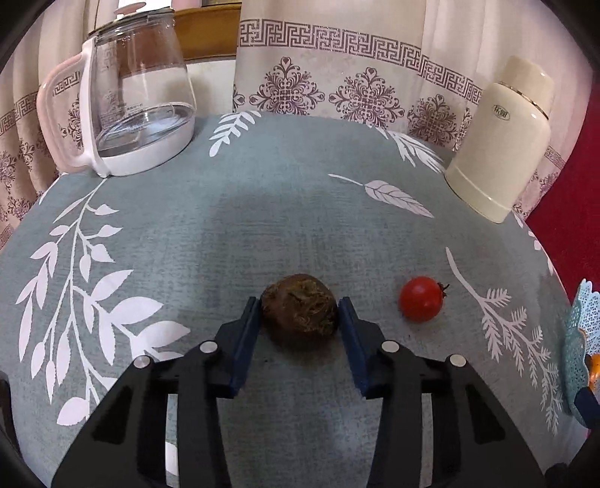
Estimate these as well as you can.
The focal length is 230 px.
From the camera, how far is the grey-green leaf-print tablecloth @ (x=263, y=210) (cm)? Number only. 18.0
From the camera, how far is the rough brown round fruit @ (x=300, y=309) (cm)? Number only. 10.9
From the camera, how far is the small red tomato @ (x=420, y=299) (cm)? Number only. 12.2
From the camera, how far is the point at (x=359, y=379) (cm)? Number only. 7.3
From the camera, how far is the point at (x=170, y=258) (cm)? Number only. 13.9
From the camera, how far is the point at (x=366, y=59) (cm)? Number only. 29.9
